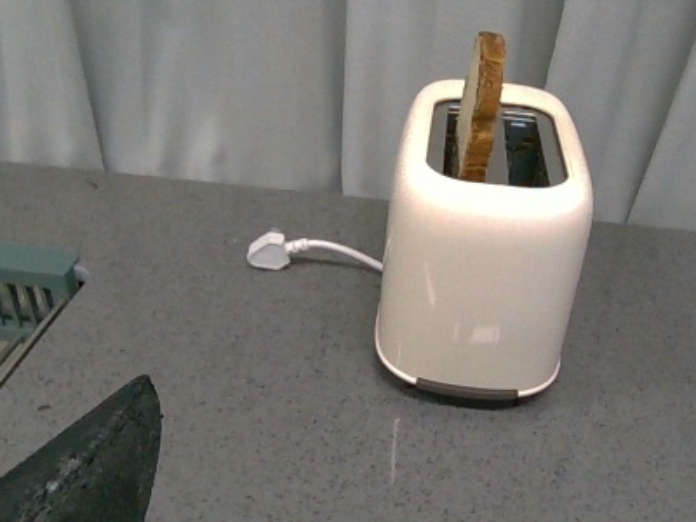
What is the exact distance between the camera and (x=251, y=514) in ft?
1.339

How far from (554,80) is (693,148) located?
0.156m

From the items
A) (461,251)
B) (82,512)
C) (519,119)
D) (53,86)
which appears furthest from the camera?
(53,86)

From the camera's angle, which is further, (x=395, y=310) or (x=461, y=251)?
(x=395, y=310)

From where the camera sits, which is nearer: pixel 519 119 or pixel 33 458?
pixel 33 458

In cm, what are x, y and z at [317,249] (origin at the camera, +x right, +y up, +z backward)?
(-2.8, 1.0, -65.6)

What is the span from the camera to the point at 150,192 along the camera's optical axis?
0.747 metres

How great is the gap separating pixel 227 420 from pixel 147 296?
6.51 inches

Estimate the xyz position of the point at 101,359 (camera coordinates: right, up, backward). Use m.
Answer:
(-0.182, -0.073, -0.522)

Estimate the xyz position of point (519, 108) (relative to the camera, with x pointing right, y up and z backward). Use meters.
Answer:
(0.134, 0.119, -0.538)

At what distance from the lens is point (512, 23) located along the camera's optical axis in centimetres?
62.7

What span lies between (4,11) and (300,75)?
0.974 feet

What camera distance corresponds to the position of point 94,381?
1.646 ft

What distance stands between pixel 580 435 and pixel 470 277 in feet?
0.468

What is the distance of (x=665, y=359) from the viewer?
0.536 metres

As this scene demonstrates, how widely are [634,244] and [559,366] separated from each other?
22.6 cm

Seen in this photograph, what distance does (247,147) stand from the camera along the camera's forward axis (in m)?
0.749

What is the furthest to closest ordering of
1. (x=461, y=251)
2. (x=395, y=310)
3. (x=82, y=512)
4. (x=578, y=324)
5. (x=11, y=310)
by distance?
(x=11, y=310) → (x=578, y=324) → (x=395, y=310) → (x=461, y=251) → (x=82, y=512)

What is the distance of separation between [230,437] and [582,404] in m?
0.249

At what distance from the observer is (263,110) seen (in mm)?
723

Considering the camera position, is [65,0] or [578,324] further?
[65,0]

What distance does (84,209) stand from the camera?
71.1cm

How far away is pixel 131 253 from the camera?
0.645 m
